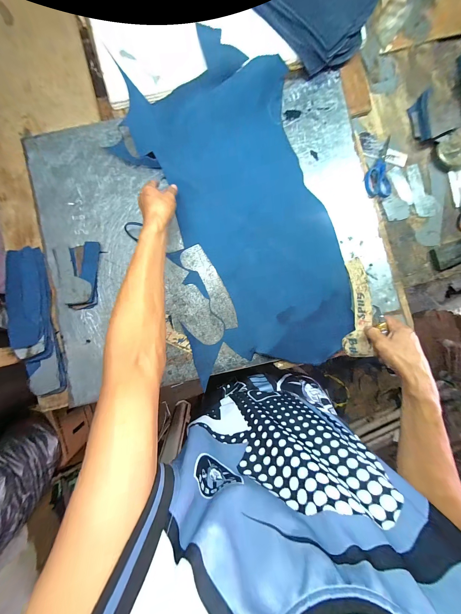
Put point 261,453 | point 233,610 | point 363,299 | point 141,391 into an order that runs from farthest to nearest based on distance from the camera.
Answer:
point 363,299, point 261,453, point 141,391, point 233,610

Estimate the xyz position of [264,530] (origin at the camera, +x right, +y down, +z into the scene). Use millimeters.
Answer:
(29, 187, 185)

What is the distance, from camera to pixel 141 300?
30.9 cm

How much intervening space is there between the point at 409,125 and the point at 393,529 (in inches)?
30.54

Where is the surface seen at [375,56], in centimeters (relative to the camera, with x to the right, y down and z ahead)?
(34.8, -60.4, 53.5)

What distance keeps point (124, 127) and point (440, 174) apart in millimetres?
731

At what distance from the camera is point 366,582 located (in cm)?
15.1

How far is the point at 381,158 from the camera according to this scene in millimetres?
527

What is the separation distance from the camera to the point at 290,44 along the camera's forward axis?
0.498 meters

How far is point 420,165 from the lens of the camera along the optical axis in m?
0.536

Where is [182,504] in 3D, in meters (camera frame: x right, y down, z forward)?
(-0.042, 0.174, 0.195)

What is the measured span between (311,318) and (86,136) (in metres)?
0.667

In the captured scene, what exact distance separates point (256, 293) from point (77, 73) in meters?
0.637

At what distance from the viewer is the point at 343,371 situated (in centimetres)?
145.4

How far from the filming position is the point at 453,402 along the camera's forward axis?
51.35 inches

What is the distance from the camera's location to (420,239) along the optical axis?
20.76 inches

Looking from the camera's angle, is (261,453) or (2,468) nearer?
(261,453)

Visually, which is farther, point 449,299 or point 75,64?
point 449,299

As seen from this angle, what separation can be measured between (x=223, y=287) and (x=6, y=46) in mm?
732

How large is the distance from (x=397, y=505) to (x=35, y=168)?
0.847 meters

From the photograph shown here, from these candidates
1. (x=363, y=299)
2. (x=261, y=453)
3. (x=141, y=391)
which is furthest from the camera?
(x=363, y=299)

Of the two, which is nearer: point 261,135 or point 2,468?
point 261,135

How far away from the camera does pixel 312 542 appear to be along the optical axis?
0.589ft
